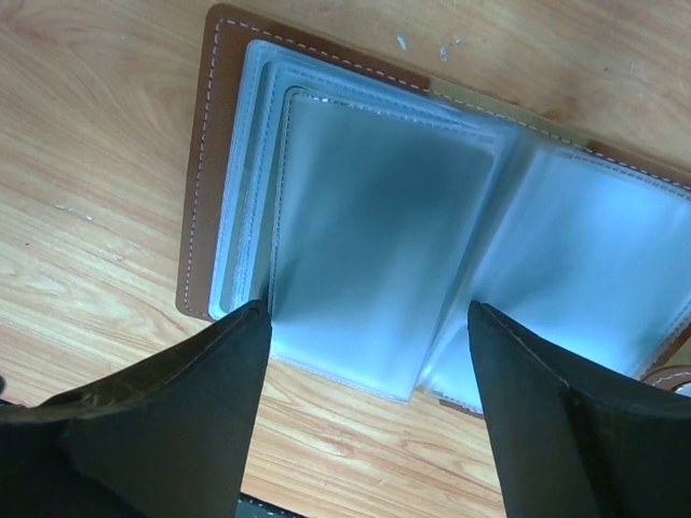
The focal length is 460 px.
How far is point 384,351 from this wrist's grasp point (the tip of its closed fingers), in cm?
1.6

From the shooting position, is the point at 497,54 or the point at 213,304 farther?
the point at 213,304

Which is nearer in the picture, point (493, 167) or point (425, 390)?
point (493, 167)

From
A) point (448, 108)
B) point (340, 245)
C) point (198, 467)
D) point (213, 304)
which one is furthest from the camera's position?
point (213, 304)

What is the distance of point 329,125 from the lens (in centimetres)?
11.7

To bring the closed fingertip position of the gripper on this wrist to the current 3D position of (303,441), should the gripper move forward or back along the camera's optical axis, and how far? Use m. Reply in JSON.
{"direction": "forward", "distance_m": 0.050}

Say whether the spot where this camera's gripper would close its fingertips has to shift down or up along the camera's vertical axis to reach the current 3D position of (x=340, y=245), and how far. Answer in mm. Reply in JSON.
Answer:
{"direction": "up", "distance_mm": 21}

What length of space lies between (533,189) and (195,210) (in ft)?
0.328

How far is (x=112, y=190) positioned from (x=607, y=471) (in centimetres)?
15.5

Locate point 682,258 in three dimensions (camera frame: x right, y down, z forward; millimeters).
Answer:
(89, 0, 116)

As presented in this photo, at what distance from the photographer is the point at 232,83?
12.1 cm

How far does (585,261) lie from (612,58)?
0.052m

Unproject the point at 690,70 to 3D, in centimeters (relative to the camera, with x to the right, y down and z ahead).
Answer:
(8.4, -4.6, 10.6)

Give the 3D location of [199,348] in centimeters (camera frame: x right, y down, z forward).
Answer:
(-3.1, 1.9, 10.3)

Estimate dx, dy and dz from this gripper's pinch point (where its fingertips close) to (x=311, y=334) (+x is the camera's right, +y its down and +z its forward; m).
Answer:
(-0.014, 0.007, 0.003)

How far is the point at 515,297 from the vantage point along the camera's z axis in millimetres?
135

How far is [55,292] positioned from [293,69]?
0.134 meters

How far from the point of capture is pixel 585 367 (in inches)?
3.38

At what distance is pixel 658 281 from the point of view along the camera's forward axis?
12.1cm

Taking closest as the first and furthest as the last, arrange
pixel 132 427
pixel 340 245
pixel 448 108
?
pixel 132 427, pixel 448 108, pixel 340 245

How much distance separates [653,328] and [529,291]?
0.121 feet

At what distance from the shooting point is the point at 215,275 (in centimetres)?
15.4

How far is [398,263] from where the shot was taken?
0.440 feet

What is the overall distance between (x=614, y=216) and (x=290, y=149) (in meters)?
0.087

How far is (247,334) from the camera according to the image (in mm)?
122

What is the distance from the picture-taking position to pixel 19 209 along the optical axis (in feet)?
0.545

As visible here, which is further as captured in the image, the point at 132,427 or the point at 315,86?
the point at 315,86
